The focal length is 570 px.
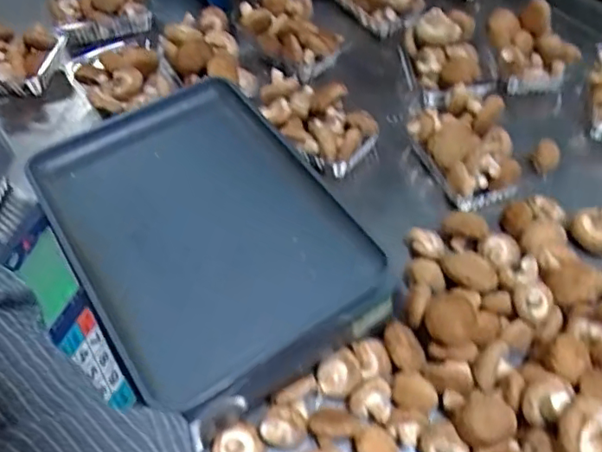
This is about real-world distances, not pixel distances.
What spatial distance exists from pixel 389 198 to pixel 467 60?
233 mm

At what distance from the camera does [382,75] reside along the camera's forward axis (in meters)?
0.93

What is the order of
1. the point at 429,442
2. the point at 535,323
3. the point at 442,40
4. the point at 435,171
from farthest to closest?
the point at 442,40, the point at 435,171, the point at 535,323, the point at 429,442

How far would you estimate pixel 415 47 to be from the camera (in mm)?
892

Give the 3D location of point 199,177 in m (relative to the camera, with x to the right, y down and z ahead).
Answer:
(-0.107, -0.051, 0.612)

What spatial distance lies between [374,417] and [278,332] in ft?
0.42

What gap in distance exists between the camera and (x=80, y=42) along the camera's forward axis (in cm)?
94.3

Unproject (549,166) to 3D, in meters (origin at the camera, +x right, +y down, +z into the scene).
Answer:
(0.322, -0.077, 0.730)

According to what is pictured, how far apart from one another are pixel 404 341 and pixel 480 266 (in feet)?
0.41

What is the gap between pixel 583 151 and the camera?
31.57 inches

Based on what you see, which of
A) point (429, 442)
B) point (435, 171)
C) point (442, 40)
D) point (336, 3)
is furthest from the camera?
point (336, 3)

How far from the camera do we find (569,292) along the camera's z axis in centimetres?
58.0

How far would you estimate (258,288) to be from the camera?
55.8 centimetres

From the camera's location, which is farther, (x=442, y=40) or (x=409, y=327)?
(x=442, y=40)

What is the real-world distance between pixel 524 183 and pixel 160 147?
0.52m

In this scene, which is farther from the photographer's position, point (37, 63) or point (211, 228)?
point (37, 63)

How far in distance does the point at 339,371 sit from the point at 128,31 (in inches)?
26.19

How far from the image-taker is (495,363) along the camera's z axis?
1.832 feet

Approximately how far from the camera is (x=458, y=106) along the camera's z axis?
0.77 m

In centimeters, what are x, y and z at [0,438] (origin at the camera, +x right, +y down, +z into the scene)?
(-16.3, 11.5, 31.9)

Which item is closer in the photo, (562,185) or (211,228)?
(211,228)

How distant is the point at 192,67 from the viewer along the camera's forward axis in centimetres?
85.4

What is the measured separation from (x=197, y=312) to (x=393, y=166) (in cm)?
36.1
